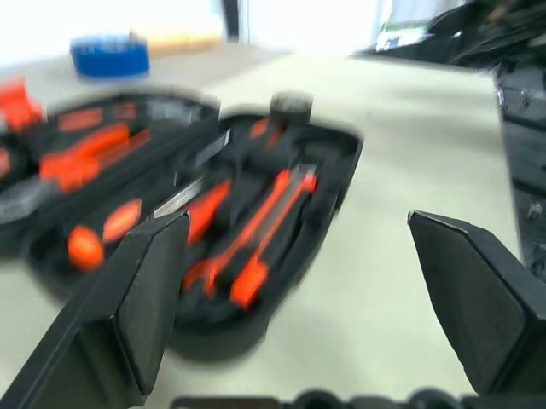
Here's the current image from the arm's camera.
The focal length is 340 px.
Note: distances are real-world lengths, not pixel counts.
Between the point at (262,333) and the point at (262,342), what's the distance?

0.9 centimeters.

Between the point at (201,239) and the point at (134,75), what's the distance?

42.2 centimeters.

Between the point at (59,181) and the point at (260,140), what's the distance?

15.6 centimeters.

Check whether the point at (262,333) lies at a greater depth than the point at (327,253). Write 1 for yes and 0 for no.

0

